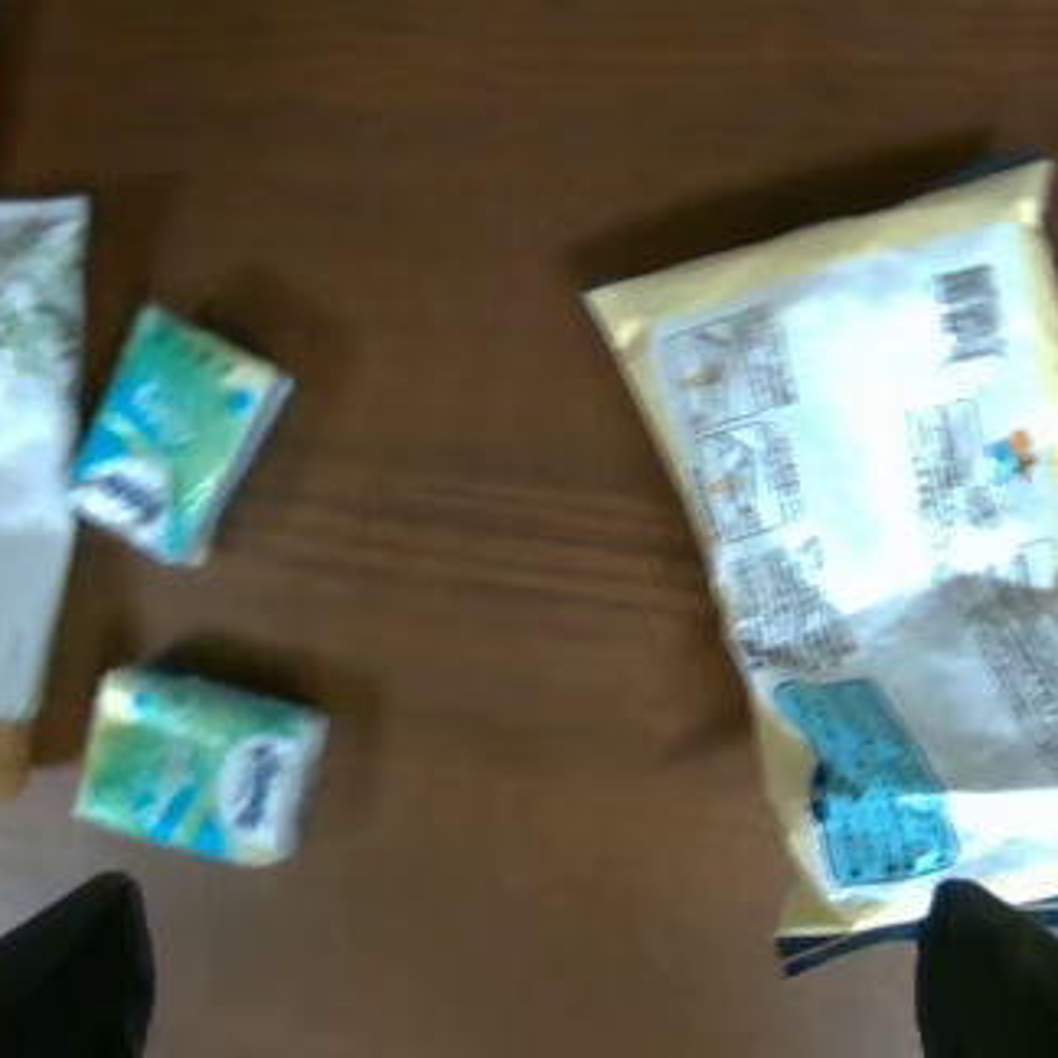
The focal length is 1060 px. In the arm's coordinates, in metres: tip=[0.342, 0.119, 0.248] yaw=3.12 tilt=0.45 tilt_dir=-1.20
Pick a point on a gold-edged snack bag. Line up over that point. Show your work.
Gold-edged snack bag: at (929, 550)
Spot straight below the gripper: (678, 642)
Offset right in the picture ≈ 0.073 m
Offset up in the picture ≈ 0.032 m
Picture right, in the arm's axes = (cos(yaw), sin(yaw)) = (cos(3.12), sin(3.12)) = (-1.000, 0.022)
Picture up, in the arm's axes = (-sin(yaw), cos(yaw)) = (-0.022, -1.000)
Move = offset right × picture right + offset up × picture up = 0.073 × (-1.000, 0.022) + 0.032 × (-0.022, -1.000) = (-0.074, -0.030) m
Target = tip + move = (0.342, 0.119) + (-0.074, -0.030) = (0.268, 0.089) m
Length of the move = √((-0.074)² + (-0.030)²) = 0.080 m
Lined up to begin with (within 0.02 m)? 0.080 ≥ 0.02, so no
